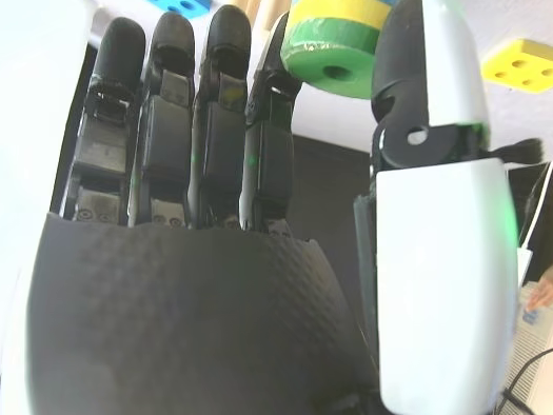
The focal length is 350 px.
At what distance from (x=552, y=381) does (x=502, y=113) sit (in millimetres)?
3168

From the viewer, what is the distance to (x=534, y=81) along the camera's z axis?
24.3 cm

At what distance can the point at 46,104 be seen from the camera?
364mm

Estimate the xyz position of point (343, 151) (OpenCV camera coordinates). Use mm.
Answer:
(136, -114, 715)

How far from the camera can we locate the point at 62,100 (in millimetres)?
365

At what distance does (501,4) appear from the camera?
189 millimetres

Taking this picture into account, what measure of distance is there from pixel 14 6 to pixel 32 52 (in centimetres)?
3.9

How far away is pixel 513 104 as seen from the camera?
31.3cm

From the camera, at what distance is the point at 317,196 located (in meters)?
0.733

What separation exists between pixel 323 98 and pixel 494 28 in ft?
0.782

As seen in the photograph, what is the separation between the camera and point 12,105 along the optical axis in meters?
0.358

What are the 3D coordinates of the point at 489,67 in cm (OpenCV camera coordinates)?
(15.0, -9.9, 24.7)

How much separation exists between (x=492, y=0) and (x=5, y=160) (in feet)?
1.498

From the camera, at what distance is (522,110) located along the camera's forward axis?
317 mm

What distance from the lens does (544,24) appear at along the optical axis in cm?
19.5

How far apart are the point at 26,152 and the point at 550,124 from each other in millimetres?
538

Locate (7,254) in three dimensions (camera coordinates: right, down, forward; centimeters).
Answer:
(-32.3, 5.6, 41.5)
